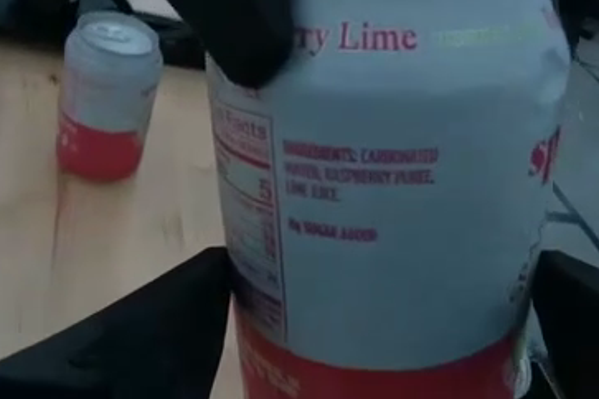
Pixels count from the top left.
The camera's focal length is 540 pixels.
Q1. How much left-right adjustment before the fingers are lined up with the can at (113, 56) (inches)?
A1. For the can at (113, 56): 6.7 in to the left.

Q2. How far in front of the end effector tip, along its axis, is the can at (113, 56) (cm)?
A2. Around 27.7 cm to go.

